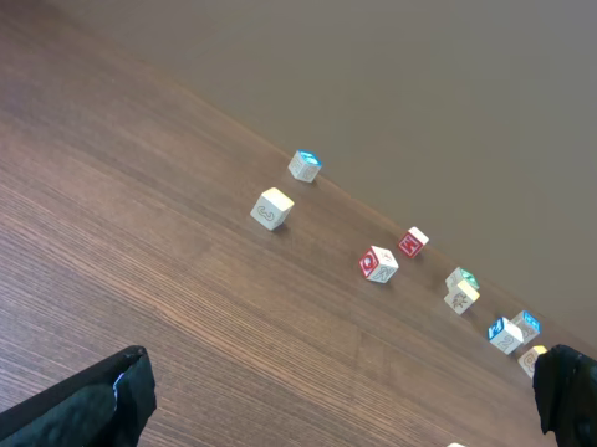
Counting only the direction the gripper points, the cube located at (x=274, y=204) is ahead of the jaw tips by 0.318 m.
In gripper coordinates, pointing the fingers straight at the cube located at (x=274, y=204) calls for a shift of 0.082 m to the left and 0.095 m down.
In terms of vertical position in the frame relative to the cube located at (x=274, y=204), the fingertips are further down.
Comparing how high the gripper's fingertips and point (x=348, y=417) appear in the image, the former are higher.
